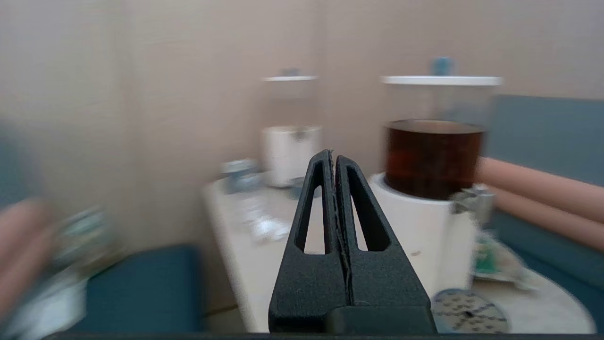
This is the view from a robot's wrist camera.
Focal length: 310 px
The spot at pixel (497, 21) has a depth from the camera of fifty-eight inches.
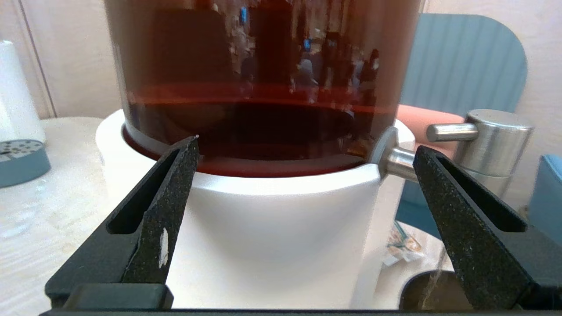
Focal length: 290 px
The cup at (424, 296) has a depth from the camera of seven inches.
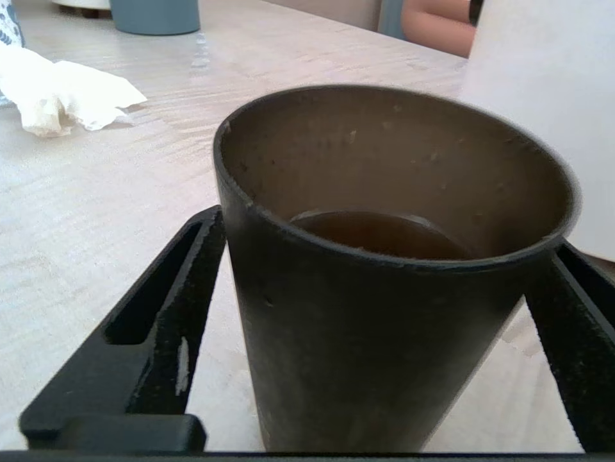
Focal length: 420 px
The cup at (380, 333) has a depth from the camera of three inches.
